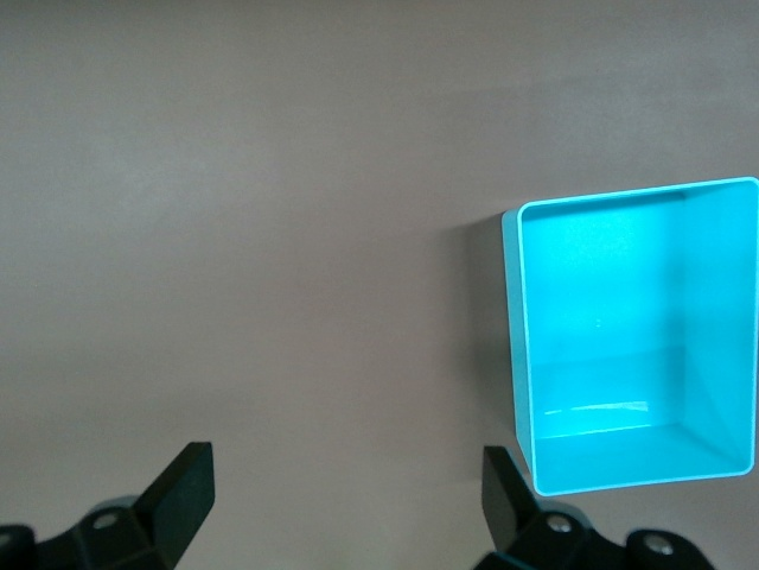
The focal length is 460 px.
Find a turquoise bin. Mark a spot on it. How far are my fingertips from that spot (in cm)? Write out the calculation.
Where the fingertips would meet: at (352, 454), depth ≈ 16.4 cm
Turquoise bin: at (631, 285), depth ≈ 56.6 cm
Forward = object depth - fingertip depth = 56.6 - 16.4 = 40.2 cm
Right of the fingertips ≈ 32.0 cm
Down from the fingertips ≈ -6.1 cm
Straight-line distance = sqrt(forward^2 + right^2 + down^2) = sqrt(40.2^2 + 32.0^2 + (-6.1)^2) = 51.7 cm
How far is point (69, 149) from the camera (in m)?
0.53
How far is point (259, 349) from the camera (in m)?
0.58
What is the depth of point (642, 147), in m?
0.54
